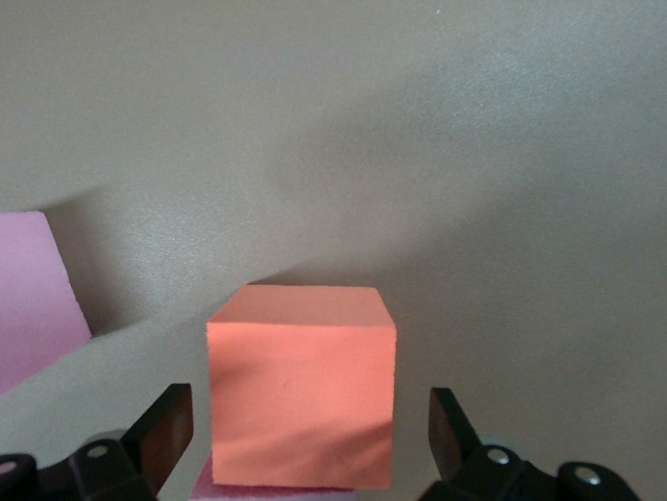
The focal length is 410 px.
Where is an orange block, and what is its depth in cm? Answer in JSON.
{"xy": [302, 355], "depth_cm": 13.4}
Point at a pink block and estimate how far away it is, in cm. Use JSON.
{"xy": [43, 323], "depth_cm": 16.7}
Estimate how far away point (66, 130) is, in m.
0.179
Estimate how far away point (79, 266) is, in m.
0.188
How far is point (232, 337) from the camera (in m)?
0.133
